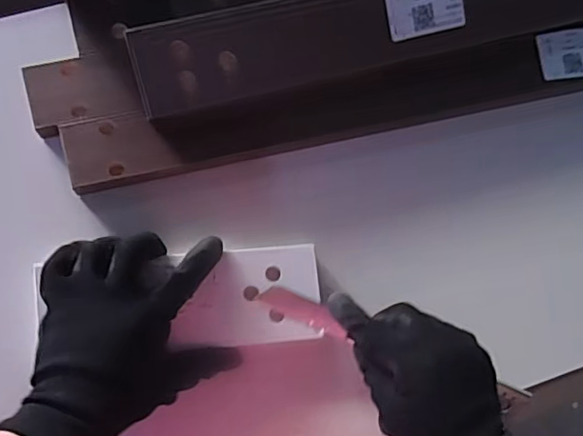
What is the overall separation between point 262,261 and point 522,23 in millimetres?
278

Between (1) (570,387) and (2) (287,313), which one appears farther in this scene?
(1) (570,387)

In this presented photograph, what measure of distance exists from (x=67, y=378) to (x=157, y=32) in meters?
0.237

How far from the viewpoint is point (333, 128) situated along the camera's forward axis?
18.00 inches

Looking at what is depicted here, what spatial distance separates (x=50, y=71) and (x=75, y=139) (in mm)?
54

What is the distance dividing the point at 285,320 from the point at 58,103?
0.745 ft

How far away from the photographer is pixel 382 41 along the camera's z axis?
435 mm

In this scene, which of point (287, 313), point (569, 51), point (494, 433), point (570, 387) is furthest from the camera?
point (570, 387)

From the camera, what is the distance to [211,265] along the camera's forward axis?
0.390 metres

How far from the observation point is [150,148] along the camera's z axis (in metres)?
0.416

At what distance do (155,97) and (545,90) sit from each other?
308 mm

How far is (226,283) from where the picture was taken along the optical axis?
0.399 meters

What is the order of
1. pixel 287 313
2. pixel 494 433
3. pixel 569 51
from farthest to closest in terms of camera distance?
pixel 569 51
pixel 287 313
pixel 494 433

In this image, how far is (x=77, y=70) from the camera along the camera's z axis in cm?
42.2

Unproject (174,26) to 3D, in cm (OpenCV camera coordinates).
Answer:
(-8.1, -12.7, 40.0)

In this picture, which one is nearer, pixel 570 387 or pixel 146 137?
pixel 146 137

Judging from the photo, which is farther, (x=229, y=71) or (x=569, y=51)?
(x=569, y=51)

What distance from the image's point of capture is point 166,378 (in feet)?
1.182

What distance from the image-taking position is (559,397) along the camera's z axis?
1.240 m

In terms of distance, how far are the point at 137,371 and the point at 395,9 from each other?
1.035 ft

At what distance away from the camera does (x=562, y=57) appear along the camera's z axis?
48.2cm

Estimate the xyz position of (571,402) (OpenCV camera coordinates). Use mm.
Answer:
(629, 422, 1248)

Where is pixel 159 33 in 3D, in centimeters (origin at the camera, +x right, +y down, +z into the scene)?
(-9.1, -12.2, 39.8)
